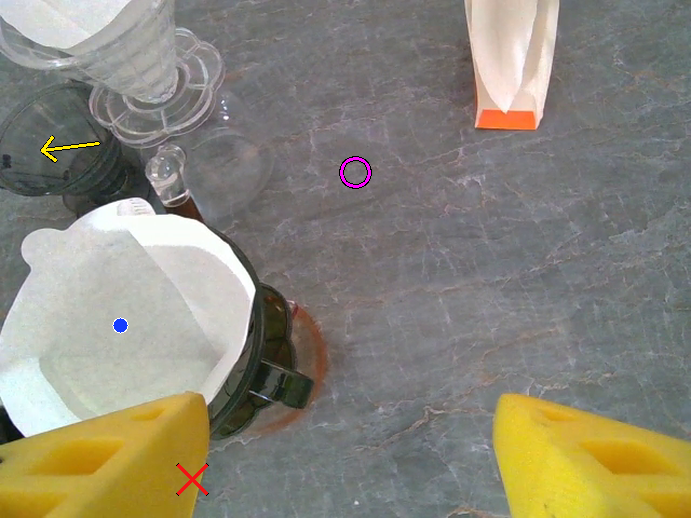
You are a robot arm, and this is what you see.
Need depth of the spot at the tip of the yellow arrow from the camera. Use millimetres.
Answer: around 365 millimetres
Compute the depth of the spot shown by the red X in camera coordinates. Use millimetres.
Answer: around 86 millimetres
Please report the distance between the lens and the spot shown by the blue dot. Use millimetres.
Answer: around 188 millimetres
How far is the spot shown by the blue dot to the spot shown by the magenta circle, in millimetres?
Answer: around 245 millimetres
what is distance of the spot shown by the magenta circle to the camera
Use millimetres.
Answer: around 381 millimetres
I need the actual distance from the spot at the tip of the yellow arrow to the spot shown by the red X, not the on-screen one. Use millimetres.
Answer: around 391 millimetres
